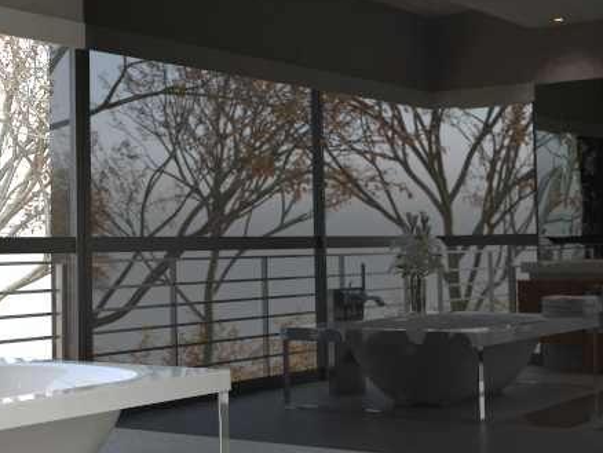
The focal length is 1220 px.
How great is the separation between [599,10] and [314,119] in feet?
4.96

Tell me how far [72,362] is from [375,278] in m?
1.54

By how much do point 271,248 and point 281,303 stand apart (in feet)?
0.94

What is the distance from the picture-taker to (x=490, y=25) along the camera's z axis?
5.66 m

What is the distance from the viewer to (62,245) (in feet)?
22.6

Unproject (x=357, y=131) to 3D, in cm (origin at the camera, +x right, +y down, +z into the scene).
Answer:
(27, -47, 604)

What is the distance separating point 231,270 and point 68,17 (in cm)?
181

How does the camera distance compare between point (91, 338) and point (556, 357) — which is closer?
point (556, 357)

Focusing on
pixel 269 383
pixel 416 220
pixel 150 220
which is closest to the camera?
pixel 416 220

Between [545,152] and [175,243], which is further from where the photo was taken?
[175,243]

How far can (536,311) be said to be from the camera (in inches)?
218

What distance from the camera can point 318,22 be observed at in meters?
6.16

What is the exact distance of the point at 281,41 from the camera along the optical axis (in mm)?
6286

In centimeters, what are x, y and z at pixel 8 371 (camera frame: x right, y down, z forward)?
(-129, 64, 535)

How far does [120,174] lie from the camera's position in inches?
271

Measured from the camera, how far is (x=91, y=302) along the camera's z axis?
23.0ft

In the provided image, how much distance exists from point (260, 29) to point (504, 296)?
1902 millimetres

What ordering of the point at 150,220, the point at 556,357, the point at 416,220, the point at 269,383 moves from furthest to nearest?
1. the point at 150,220
2. the point at 269,383
3. the point at 416,220
4. the point at 556,357

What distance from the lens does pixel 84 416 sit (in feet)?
15.0

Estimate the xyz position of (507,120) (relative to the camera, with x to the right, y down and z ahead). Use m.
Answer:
(0.93, -0.48, 5.62)

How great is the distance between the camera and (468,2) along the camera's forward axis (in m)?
5.72

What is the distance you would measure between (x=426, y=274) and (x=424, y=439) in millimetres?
774

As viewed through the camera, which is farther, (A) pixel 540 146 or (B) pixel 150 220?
(B) pixel 150 220
